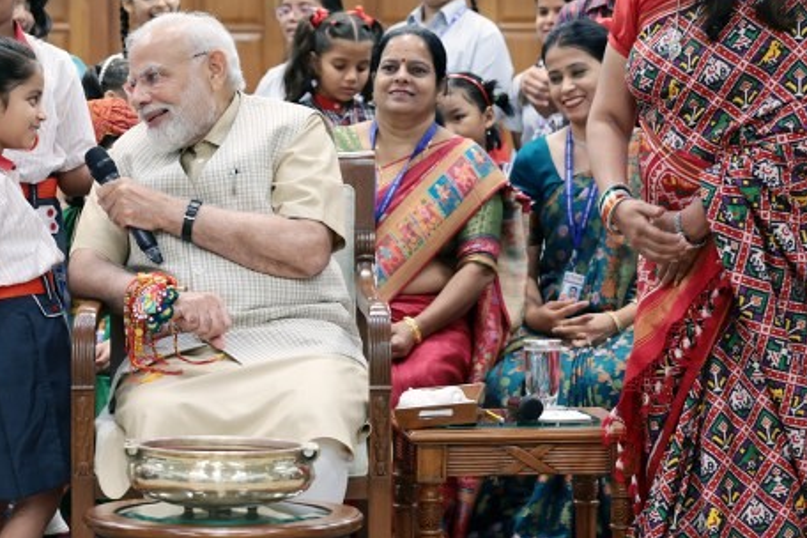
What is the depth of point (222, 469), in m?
3.002
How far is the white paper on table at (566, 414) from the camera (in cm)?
388.3
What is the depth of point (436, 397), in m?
3.854
